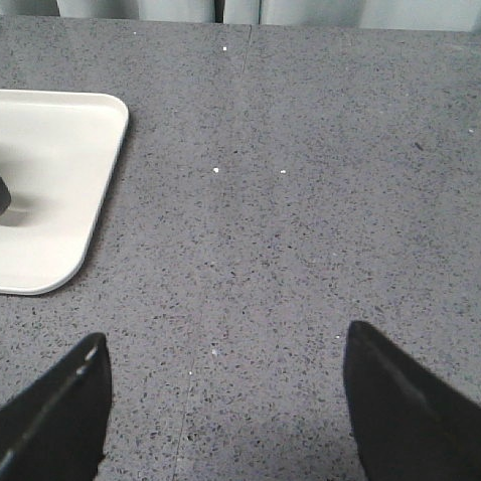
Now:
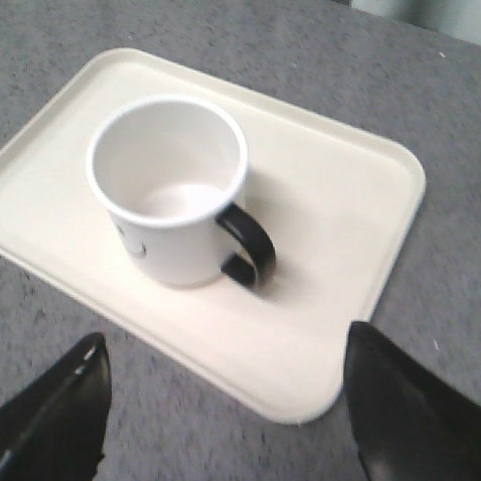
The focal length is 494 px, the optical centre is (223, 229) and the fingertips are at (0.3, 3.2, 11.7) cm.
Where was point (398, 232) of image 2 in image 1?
[113, 151]
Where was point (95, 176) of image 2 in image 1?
out of view
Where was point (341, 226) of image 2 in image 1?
[71, 160]
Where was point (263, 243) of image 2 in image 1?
out of view
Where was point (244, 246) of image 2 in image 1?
out of view
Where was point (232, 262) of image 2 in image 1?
out of view
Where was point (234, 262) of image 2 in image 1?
out of view
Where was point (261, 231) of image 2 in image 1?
out of view
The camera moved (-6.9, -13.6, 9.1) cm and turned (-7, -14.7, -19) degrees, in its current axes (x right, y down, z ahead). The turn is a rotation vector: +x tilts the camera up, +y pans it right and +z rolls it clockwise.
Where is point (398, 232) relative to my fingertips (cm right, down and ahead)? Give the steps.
Match in image 1: (113, 151)
Lens distortion: small
Without the rotation = (113, 151) rotated by (7, 14.7, 19) degrees = (280, 79)
Shift in y = 79 − 232 = -153 px
Pixels from centre = 79 − 229 = -150 px
Depth = (focal length × move down − pixels from centre × move ahead) ÷ shift = (494 × (-13.6) − (-150) × 9.1) ÷ (-153) = (-6718.4 − (-1365)) ÷ (-153) = -5353.4 ÷ (-153) = 35.0 cm
Right of the camera = (x − centre x) × depth ÷ focal length = (398 − 223) × 35.0 ÷ 494 = 12.4 cm
Down from the camera = (y − centre y) × depth ÷ focal length = (232 − 229) × 35.0 ÷ 494 = 0.2 cm
Offset = (right, down, depth) − fingertips = (12.4, 0.2, 35.0) − (0.3, 3.2, 11.7) = (12.1, -3.0, 23.3) cm
If I closed now, would that point be between the fingertips? no
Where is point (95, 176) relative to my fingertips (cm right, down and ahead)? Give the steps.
Match in image 1: out of view, so can't triangulate
Depth ≈ 29.0 cm
Right of the camera = (x − centre x) × depth ÷ focal length = (95 − 223) × 29.0 ÷ 494 = -7.5 cm
Down from the camera = (y − centre y) × depth ÷ focal length = (176 − 229) × 29.0 ÷ 494 = -3.1 cm
Offset = (right, down, depth) − fingertips = (-7.5, -3.1, 29.0) − (0.3, 3.2, 11.7) = (-7.8, -6.3, 17.3) cm
If I closed now, would that point be between the fingertips? no
